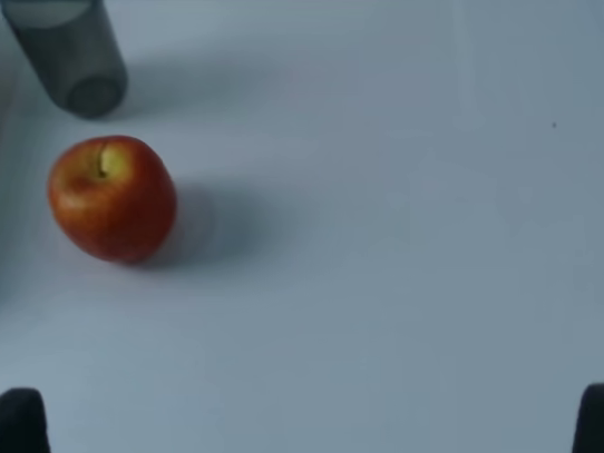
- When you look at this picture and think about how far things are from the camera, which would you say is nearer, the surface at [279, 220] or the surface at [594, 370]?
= surface at [594, 370]
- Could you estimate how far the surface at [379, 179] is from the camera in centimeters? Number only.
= 48.5
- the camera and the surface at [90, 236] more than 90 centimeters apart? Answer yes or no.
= no
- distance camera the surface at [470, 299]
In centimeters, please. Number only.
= 43.3
